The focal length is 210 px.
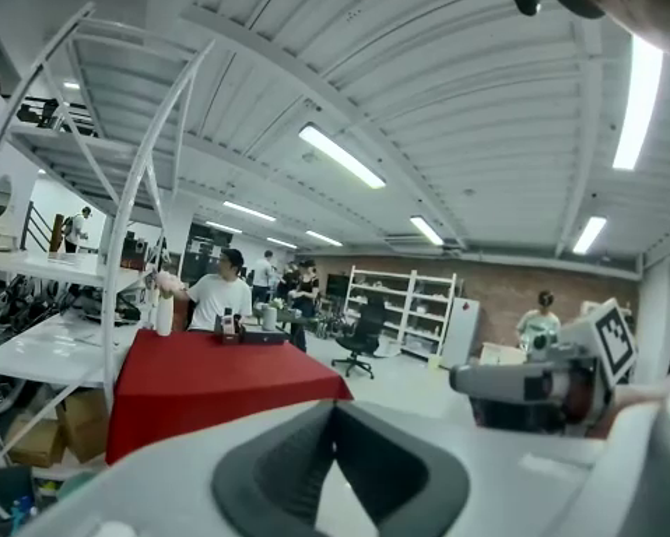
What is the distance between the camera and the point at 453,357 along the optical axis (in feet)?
12.332

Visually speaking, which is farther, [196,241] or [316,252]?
[316,252]

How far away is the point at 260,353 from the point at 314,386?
326mm

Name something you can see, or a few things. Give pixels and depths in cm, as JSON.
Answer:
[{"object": "table", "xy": [211, 376], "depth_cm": 58.6}]

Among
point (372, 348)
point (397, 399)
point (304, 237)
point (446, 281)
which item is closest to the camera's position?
point (397, 399)

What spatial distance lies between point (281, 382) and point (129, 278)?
76.0cm

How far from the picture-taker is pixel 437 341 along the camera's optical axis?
4161 mm

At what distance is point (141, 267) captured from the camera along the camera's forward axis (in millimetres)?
853

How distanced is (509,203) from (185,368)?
395.6cm

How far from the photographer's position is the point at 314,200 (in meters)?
3.887

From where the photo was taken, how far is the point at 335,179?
11.133 ft

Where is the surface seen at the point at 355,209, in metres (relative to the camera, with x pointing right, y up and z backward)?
(0.435, 1.238, -4.364)

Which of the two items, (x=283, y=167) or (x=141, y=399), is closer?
(x=141, y=399)

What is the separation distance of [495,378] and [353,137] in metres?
2.682

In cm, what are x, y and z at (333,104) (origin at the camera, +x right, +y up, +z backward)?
(-0.2, 145.8, -166.3)

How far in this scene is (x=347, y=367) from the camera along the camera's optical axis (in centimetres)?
301.8

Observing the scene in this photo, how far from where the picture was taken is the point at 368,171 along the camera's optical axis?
7.711 ft

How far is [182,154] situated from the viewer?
2.984 meters
